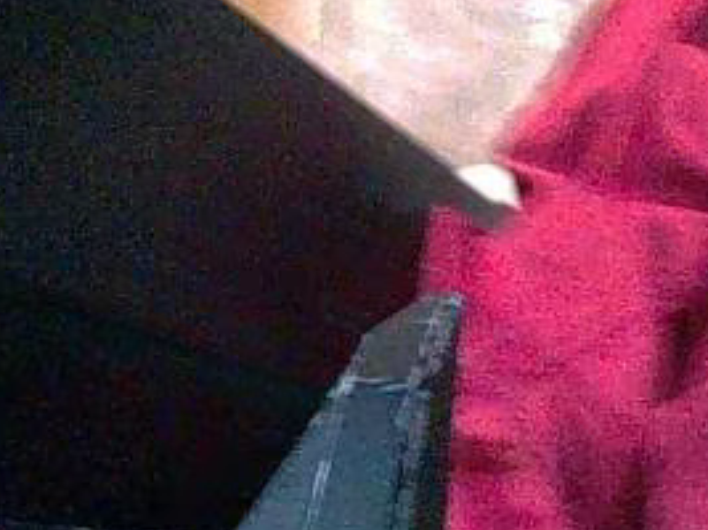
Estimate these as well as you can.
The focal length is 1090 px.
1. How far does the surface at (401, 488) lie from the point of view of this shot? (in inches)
I'd estimate 3.1 in.
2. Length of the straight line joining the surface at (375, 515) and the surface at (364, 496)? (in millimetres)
approx 2 mm
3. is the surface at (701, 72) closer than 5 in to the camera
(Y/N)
N
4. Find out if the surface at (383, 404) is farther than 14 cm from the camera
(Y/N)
N
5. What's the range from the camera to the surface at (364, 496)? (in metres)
It's about 0.078 m away.
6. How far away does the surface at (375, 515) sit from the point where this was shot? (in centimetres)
Looks like 7.6 cm.
